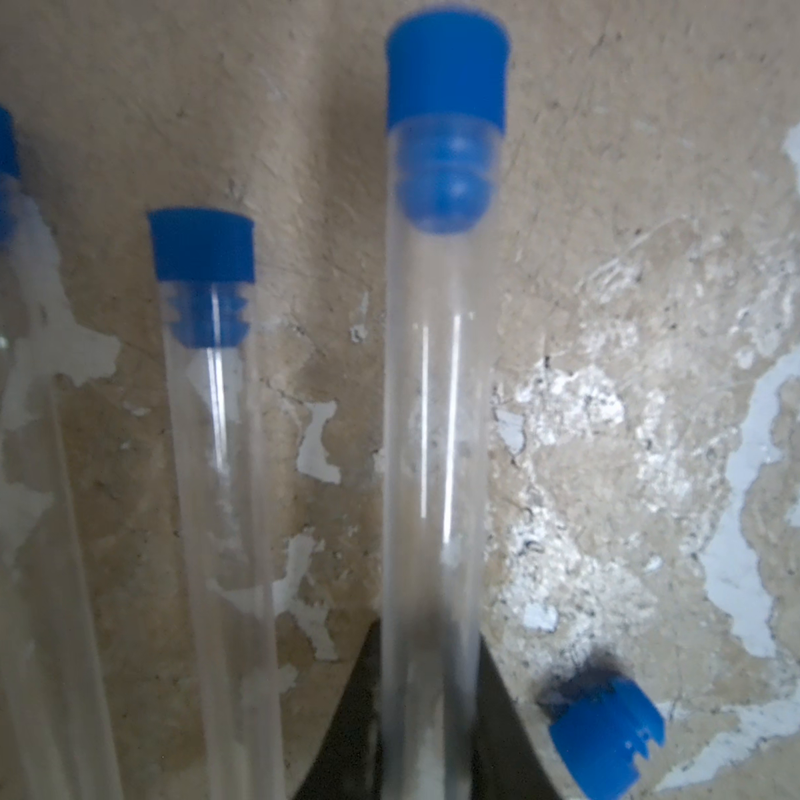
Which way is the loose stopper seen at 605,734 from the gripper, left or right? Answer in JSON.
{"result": "right"}

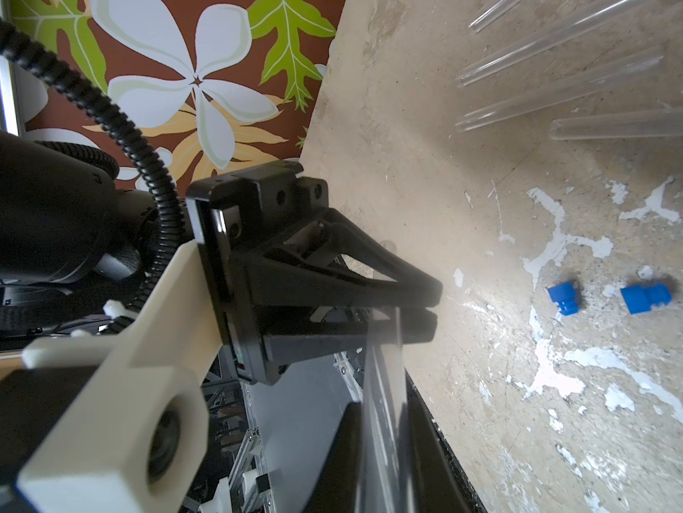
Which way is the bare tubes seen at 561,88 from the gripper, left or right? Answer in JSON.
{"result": "right"}

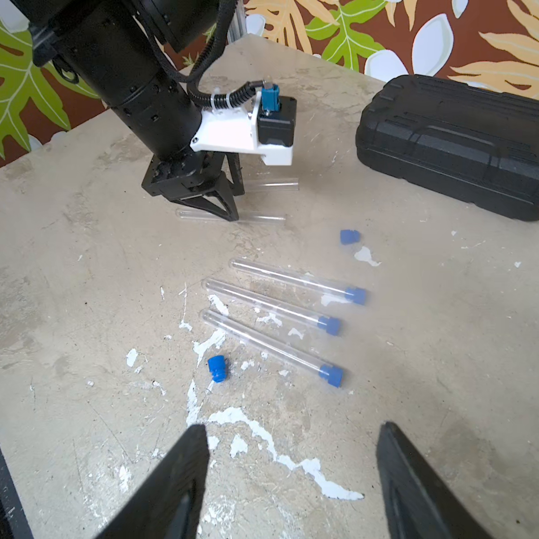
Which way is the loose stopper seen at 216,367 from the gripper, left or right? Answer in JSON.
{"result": "left"}

